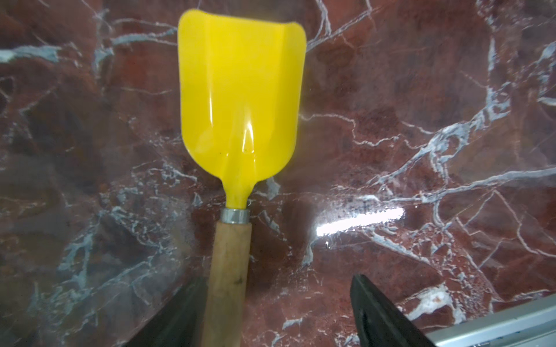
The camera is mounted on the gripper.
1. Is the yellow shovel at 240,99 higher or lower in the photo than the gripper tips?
In the photo, the yellow shovel at 240,99 appears higher than the gripper tips.
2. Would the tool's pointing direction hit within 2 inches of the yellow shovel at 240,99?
no
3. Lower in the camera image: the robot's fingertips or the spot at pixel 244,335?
The spot at pixel 244,335 is lower in the camera image.
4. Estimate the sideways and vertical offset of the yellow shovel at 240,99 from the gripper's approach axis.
Move 0.8 inches left and 2.9 inches up.
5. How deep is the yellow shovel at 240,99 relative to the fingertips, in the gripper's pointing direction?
The yellow shovel at 240,99 is 2.2 inches ahead.
